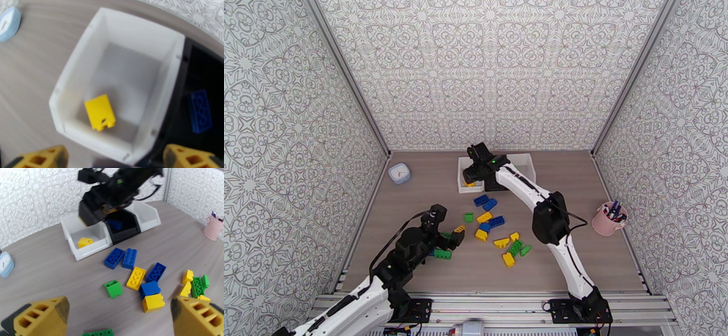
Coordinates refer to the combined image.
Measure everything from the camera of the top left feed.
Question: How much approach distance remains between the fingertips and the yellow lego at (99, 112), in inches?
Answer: 3.3 in

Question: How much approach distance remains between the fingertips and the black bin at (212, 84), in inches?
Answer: 4.7 in

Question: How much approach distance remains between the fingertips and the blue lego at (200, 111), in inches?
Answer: 3.4 in

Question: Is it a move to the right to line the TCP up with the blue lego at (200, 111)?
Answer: yes

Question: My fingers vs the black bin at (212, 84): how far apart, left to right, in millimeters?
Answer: 167 mm right

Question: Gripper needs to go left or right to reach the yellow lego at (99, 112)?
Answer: left

